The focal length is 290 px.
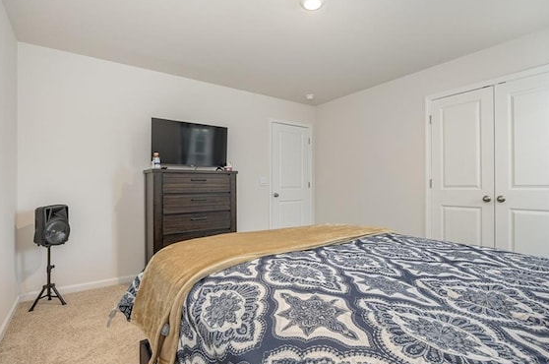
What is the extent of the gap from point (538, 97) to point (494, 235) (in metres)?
1.33

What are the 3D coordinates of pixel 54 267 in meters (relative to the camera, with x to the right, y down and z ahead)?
(-2.12, 0.83, 2.86)

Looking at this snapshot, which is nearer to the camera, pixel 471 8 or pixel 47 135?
pixel 471 8

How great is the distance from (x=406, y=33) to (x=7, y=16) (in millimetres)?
3299

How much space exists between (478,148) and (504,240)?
3.11 ft

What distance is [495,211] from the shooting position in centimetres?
276

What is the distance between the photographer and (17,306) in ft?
8.53

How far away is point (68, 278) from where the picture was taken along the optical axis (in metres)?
2.95

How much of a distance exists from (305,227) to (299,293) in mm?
1241

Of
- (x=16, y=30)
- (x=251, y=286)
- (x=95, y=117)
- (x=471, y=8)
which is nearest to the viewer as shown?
(x=251, y=286)

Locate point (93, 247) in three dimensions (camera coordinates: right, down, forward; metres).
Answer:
(-1.89, 0.69, 3.08)

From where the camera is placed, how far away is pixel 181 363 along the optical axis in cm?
104

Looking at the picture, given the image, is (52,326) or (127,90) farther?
(127,90)

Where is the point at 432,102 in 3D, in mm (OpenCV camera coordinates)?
(1836, -917, 3276)

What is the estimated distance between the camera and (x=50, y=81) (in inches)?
115

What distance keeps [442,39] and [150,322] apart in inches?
125

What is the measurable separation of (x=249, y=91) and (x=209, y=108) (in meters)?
0.67

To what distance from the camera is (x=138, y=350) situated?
191cm

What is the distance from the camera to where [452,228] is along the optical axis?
3.10 metres

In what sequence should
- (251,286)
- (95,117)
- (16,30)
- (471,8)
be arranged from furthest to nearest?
(95,117) → (16,30) → (471,8) → (251,286)

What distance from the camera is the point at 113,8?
2.25 meters

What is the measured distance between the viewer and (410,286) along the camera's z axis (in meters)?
0.97

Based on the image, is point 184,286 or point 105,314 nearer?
point 184,286
